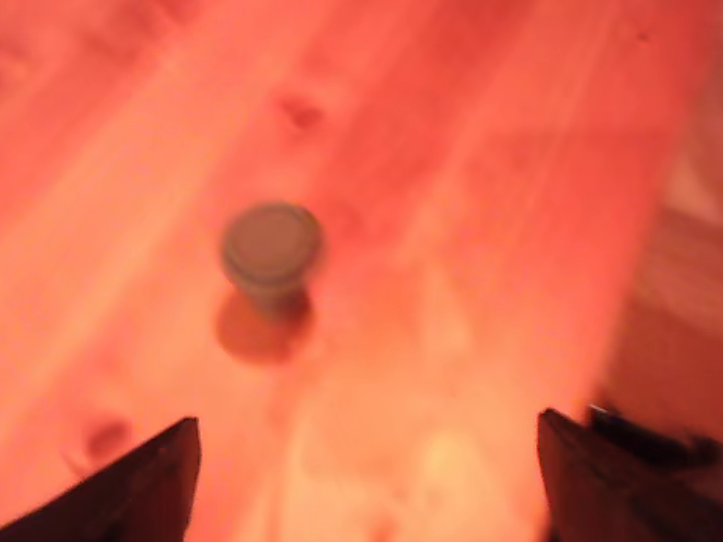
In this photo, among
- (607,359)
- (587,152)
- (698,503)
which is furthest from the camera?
(587,152)

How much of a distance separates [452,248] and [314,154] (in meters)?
0.072

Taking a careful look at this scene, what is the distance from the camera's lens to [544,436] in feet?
0.399

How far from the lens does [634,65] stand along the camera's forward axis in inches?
12.93

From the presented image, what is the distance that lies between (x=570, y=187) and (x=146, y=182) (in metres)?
0.172

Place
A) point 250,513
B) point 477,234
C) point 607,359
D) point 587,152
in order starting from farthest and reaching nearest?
point 587,152 → point 477,234 → point 607,359 → point 250,513

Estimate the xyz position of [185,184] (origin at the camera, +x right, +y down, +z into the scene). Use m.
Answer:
(-0.072, -0.036, 0.287)

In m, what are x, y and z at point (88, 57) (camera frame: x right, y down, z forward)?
(-0.125, -0.098, 0.322)

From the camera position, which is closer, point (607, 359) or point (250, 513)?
point (250, 513)

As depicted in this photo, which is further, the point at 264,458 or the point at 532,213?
the point at 532,213

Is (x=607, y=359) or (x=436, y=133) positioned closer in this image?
(x=607, y=359)

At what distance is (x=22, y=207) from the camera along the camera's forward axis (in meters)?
0.278

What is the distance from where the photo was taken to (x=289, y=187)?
0.943ft

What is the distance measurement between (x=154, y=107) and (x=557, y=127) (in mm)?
175

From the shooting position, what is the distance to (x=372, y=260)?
0.270 metres

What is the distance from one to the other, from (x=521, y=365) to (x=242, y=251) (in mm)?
105

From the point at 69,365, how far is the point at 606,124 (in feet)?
0.777

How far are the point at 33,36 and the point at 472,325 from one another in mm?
242

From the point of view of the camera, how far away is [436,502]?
0.224 metres

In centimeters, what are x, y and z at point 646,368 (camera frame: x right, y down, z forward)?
(9.9, 3.4, 25.0)

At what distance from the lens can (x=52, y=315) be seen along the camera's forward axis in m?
0.254

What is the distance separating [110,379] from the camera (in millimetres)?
242

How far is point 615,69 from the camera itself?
0.327 meters
